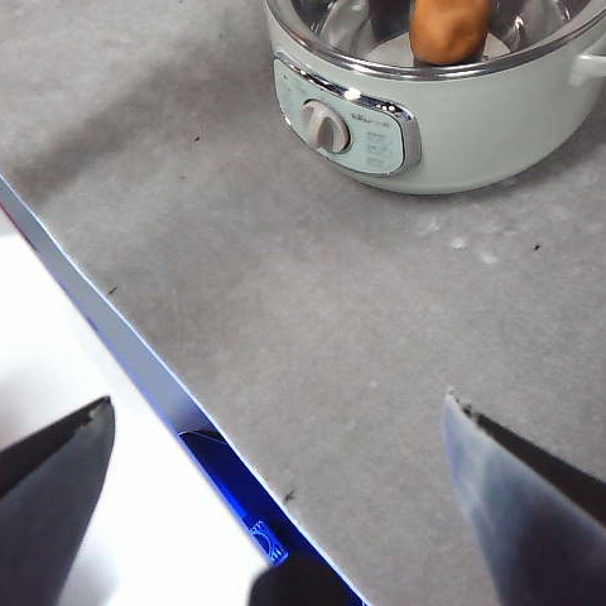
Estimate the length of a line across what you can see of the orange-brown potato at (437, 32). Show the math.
Actual size: about 5.3 cm
Endpoints: (409, 32), (486, 32)
Apparent size = 486 - 409 = 77 px
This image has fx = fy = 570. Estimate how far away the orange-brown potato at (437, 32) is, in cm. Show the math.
Depth = focal length * actual size / apparent size = 570 * 5.3 / 77 = 39.2 cm
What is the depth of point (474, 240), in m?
0.423
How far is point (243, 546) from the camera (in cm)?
36.4
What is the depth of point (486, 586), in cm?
33.4
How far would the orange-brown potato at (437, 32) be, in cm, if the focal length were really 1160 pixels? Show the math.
Depth = focal length * actual size / apparent size = 1160 * 5.3 / 77 = 79.8 cm
